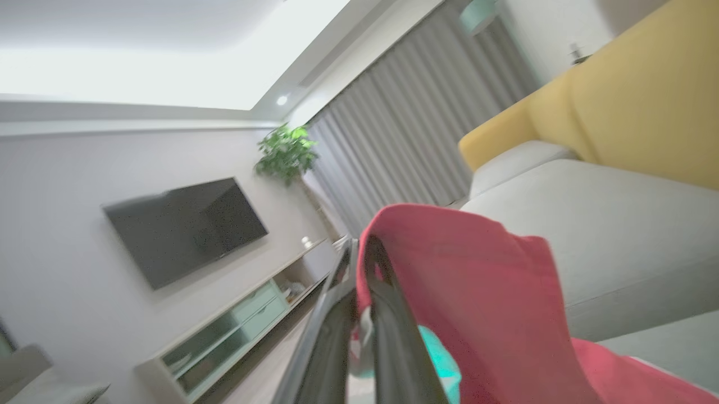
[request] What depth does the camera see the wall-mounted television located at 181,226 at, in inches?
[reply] The depth is 88.5 inches.
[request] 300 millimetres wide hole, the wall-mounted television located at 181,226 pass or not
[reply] No
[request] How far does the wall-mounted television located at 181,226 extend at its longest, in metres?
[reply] 1.154 metres, roughly.
